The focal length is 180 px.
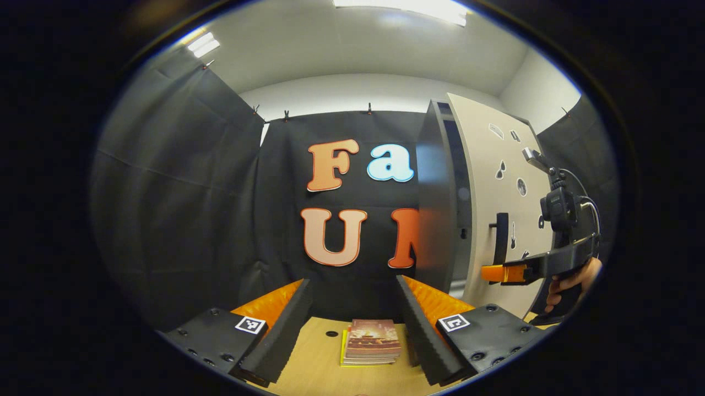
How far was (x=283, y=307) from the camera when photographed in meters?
0.090

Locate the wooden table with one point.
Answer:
(314, 369)

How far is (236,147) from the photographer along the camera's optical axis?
0.740 m

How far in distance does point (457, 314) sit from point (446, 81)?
97.81 inches

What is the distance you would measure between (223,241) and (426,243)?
82.3cm

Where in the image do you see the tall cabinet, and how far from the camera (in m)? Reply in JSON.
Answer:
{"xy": [435, 203], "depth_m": 0.444}

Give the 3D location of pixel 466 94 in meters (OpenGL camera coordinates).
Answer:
(1.348, 1.399, -1.368)

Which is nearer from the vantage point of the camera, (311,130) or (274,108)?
(311,130)

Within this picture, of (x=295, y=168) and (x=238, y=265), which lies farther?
(x=295, y=168)

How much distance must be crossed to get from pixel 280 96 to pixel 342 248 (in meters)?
2.028

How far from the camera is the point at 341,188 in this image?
85.6cm

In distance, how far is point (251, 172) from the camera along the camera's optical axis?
0.864m

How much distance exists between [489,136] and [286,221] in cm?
93.7

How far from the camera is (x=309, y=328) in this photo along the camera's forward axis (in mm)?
608

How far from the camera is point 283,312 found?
83mm

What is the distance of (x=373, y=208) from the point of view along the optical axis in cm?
80.7

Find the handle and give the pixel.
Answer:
(500,236)

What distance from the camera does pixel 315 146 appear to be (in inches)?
37.25

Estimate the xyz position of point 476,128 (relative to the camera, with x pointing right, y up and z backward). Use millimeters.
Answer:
(302, 197, -315)

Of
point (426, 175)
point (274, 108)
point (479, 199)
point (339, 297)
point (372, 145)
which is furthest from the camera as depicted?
point (274, 108)
